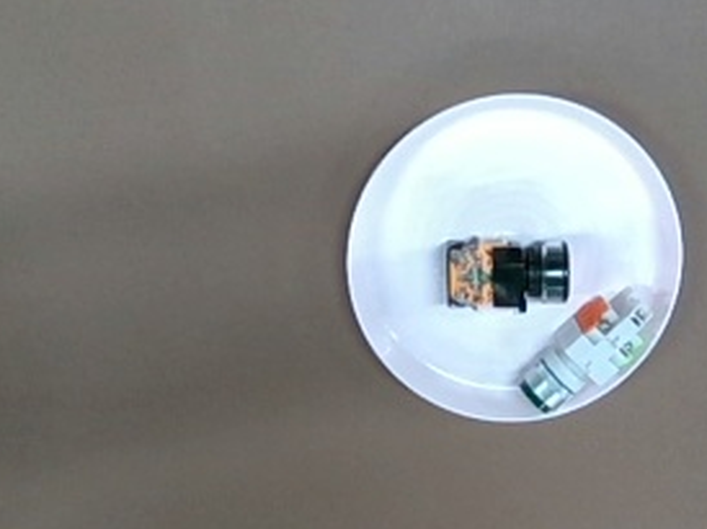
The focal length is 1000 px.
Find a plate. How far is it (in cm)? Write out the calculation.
Position in the image: (530, 169)
Opposite edges: (397, 376), (634, 139)
Size in pixels = sqrt((634 - 397)^2 + (376 - 139)^2) = 335 px
Actual size ≈ 18.6 cm
Distance = focal length * actual size / size in pixels = 1000 * 18.6 / 335 = 55.5 cm
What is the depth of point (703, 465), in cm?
60.2
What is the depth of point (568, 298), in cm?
54.5
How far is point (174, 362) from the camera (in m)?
0.585
